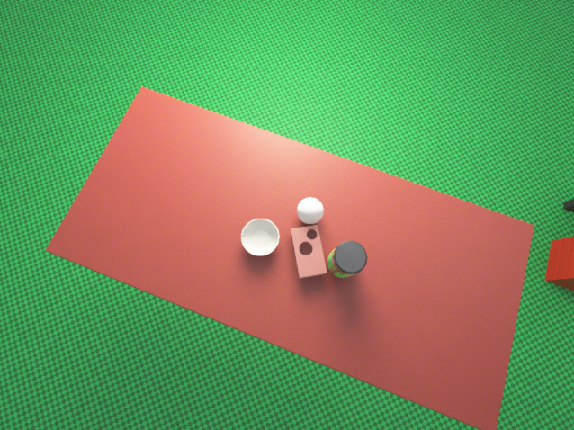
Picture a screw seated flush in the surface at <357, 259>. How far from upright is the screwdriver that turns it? approximately 0 deg
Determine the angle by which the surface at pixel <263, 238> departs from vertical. approximately 90 deg
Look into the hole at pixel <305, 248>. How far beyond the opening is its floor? approximately 0.027 m
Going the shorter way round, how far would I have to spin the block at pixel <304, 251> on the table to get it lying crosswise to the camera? approximately 80 deg
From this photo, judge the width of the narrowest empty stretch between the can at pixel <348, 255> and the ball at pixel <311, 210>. approximately 0.079 m
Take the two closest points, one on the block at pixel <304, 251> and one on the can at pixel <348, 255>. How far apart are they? approximately 0.010 m
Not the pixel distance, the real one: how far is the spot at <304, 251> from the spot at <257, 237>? approximately 0.124 m
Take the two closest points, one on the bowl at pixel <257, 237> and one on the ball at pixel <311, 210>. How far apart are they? approximately 0.061 m
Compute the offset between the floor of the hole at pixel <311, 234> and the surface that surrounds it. approximately 0.022 m
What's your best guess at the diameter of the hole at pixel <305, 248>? approximately 0.034 m
